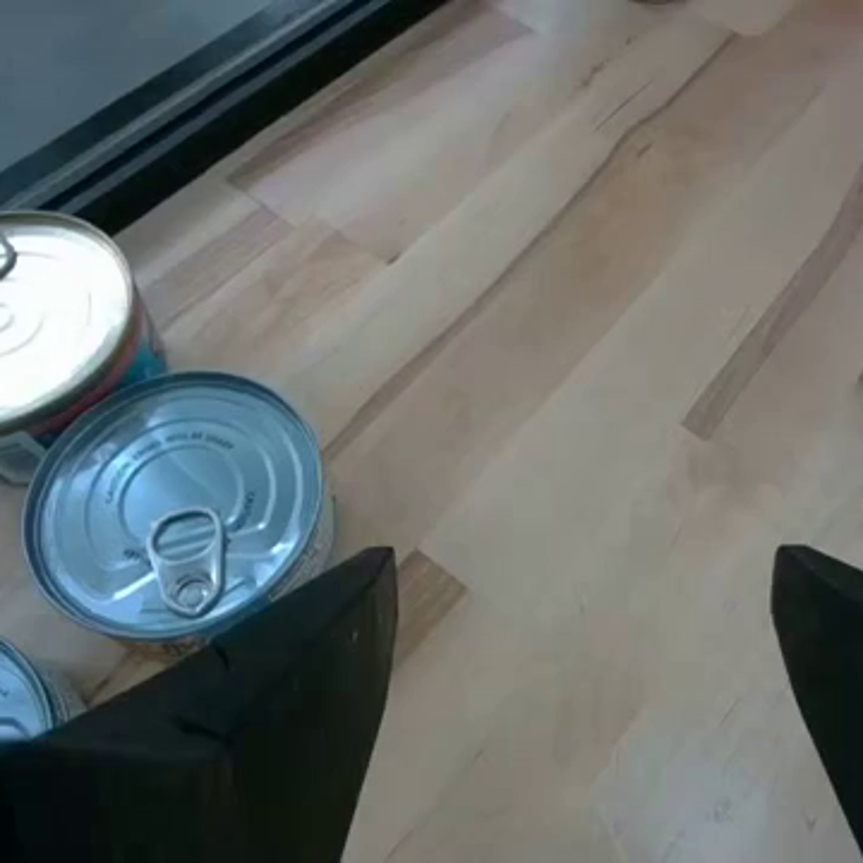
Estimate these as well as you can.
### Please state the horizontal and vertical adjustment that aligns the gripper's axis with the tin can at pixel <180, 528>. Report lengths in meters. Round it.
Go 0.11 m left and 0.05 m down.

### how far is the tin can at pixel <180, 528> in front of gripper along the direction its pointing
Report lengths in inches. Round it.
Approx. 4 in.

